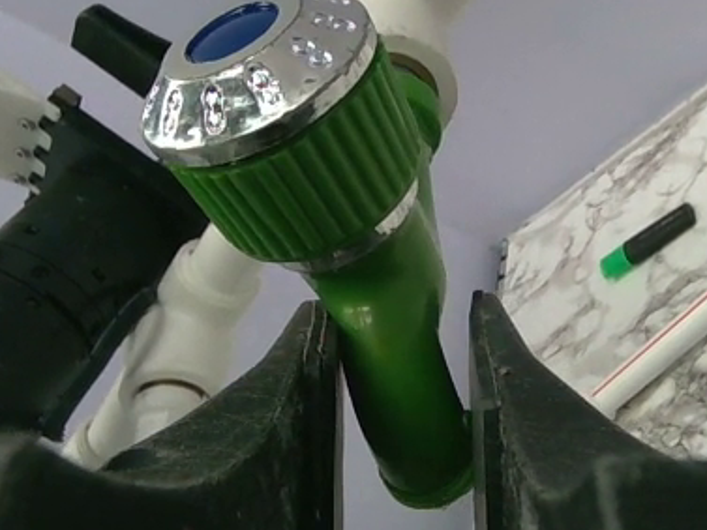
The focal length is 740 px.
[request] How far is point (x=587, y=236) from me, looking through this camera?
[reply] 75.9 cm
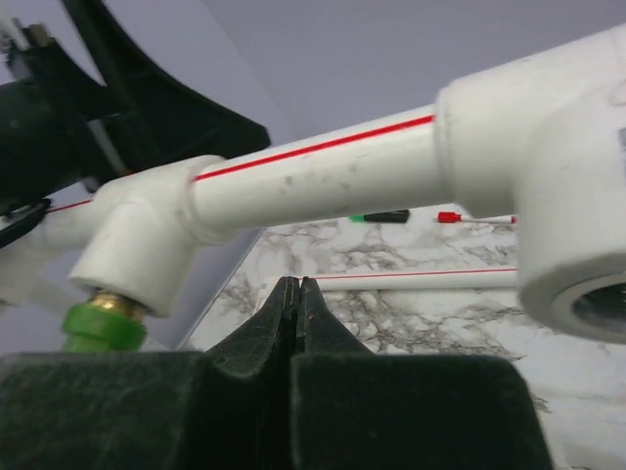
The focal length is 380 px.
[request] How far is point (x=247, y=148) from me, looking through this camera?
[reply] 23.0 cm
